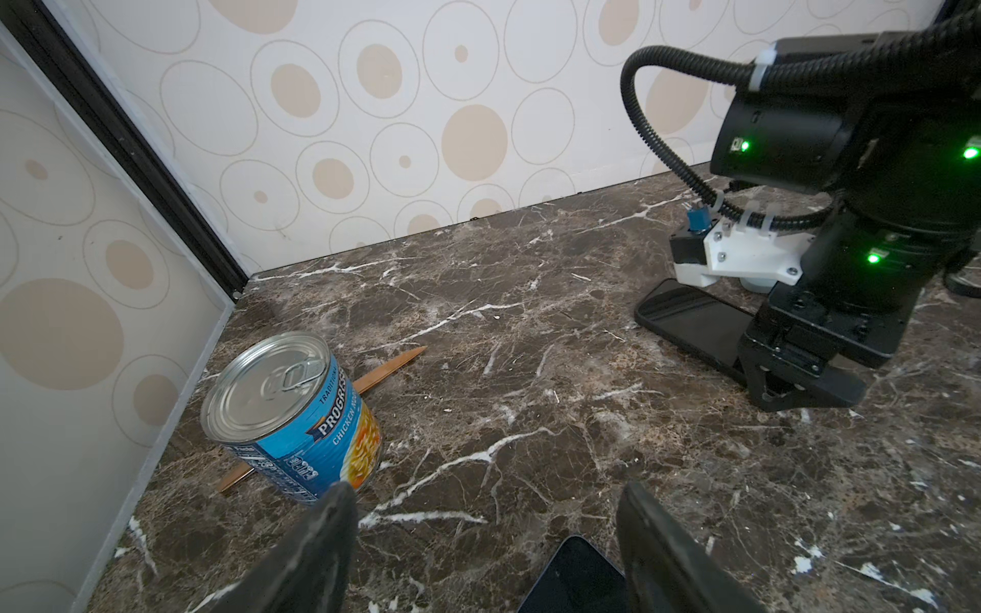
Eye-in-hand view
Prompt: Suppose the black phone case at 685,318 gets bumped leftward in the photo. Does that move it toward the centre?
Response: yes

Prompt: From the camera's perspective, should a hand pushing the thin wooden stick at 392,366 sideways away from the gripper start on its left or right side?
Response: right

